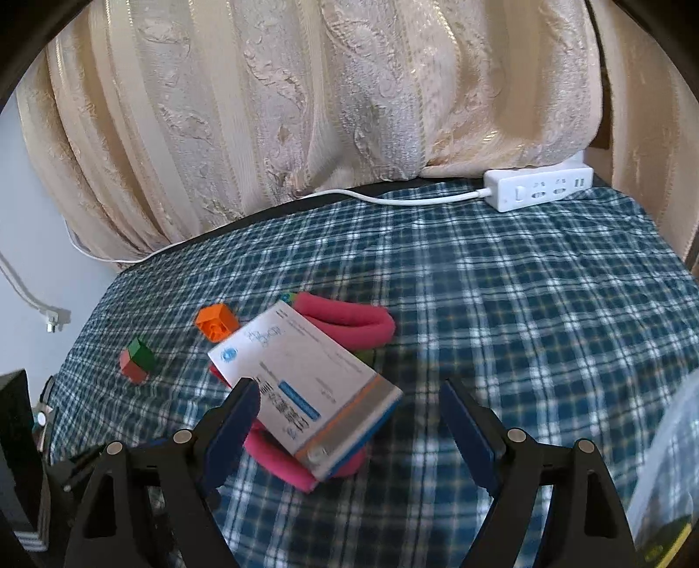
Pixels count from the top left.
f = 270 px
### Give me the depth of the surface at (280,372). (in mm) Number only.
140

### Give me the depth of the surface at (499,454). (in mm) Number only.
61

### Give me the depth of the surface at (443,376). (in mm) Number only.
162

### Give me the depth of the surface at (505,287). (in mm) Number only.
194

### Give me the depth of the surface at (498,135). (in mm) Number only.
255

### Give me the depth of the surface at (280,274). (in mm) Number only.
295

